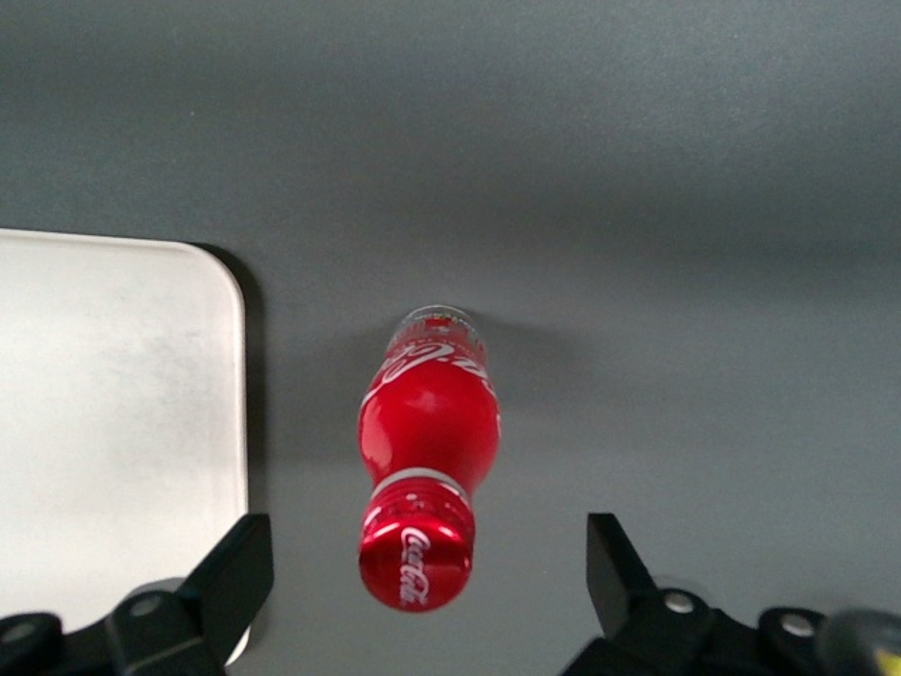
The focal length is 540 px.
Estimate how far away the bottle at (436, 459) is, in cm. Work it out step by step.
True span ≈ 4.1 cm
Opposite edges: (363, 459), (493, 459)
Span in pixels = 493 - 363 = 130 px
Depth = focal length × true span / span in pixels = 540 × 4.1 / 130 = 17.0 cm
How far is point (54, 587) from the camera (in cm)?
32.0
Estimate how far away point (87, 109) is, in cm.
25.7
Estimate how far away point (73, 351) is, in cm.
28.5
